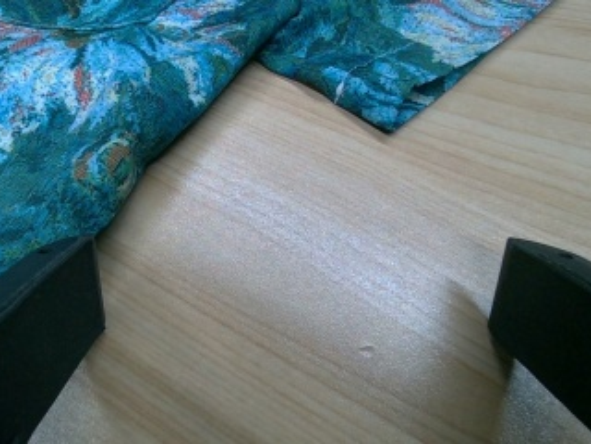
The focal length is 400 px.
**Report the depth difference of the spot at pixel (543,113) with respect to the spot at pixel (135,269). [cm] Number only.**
3.5

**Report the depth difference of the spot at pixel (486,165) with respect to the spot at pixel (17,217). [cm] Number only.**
3.4

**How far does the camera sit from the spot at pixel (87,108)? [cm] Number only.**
10.4

